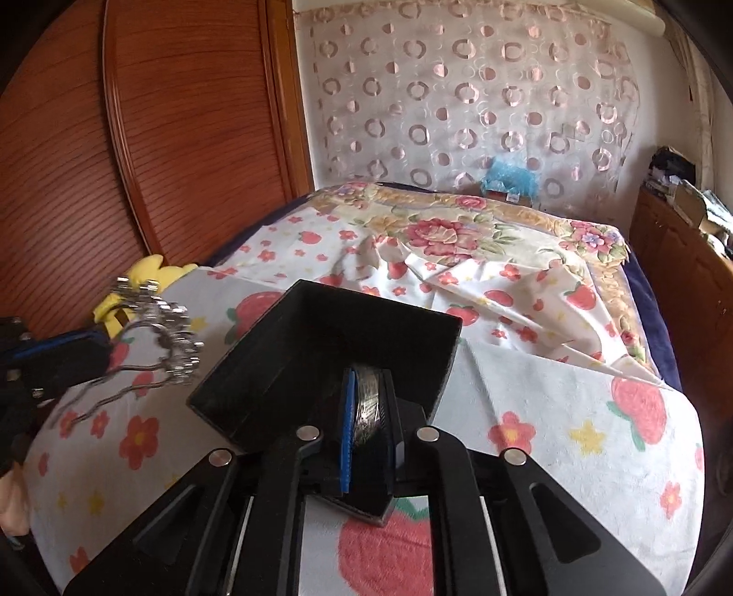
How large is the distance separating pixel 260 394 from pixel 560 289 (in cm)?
65.5

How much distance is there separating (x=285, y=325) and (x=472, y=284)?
60.8cm

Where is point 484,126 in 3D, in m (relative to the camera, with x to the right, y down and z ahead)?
(0.756, -1.160, 1.400)

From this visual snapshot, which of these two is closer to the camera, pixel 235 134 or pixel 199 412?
pixel 199 412

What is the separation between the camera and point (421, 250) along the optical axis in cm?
86.2

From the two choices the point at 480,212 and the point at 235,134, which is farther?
the point at 480,212

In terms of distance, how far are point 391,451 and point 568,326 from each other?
0.591 metres

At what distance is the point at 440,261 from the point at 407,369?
668 mm

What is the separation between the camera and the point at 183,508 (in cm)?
4.5

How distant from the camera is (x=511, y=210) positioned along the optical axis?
3.365 feet

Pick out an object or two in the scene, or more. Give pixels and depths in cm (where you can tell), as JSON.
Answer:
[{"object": "open black box", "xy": [284, 358], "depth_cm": 20.9}, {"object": "silver bangle", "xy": [367, 404]}, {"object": "strawberry-print cloth", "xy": [573, 413], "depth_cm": 15.8}]

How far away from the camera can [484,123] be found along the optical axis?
1385mm

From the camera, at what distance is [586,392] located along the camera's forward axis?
167 mm

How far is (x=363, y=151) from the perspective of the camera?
1840 millimetres

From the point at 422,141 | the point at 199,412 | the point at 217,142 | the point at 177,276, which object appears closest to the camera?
the point at 199,412

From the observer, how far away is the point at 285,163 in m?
1.112

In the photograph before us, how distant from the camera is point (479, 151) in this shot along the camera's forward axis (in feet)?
5.006

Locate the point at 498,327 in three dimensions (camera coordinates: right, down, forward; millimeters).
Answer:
(293, 41, 575)
